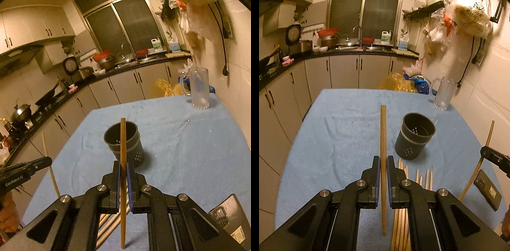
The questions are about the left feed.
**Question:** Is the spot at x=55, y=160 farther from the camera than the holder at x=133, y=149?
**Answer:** Yes

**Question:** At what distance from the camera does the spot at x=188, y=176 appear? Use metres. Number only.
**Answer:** 0.223

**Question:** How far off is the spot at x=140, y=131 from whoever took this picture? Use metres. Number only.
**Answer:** 0.406

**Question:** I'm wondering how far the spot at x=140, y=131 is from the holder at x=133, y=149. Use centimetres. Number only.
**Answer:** 15.5

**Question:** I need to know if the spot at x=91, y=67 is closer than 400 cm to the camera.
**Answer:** Yes

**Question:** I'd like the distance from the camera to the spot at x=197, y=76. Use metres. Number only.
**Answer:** 0.331

